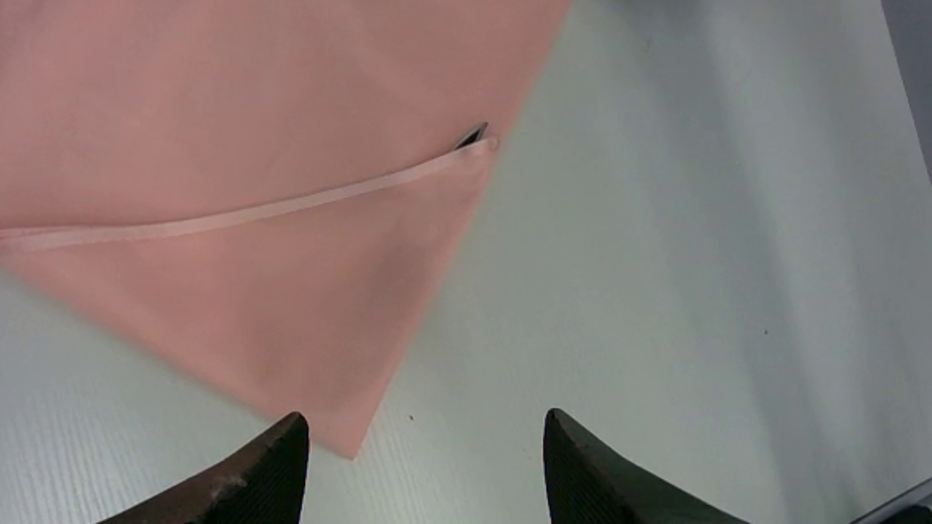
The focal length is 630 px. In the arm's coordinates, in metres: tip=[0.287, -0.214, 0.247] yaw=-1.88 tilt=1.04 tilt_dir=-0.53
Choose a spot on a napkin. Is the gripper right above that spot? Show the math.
Napkin: pixel (224, 111)
Going straight down, the gripper lands at: (287, 418)
Error right in the image ≈ -0.042 m
Error up in the image ≈ 0.180 m
Image right, in the arm's axes = (cos(yaw), sin(yaw)) = (cos(-1.88), sin(-1.88)) = (-0.304, -0.953)
Image up, in the arm's axes = (-sin(yaw), cos(yaw)) = (0.953, -0.304)
Move = error right · image right + error up · image up = -0.042 · (-0.304, -0.953) + 0.180 · (0.953, -0.304) = (0.184, -0.015) m
Goal = tip + move = (0.287, -0.214) + (0.184, -0.015) = (0.471, -0.229) m
Distance to move = √(0.184² + (-0.015)²) = 0.185 m
Lined up (within 0.02 m)? 0.185 ≥ 0.02, so no
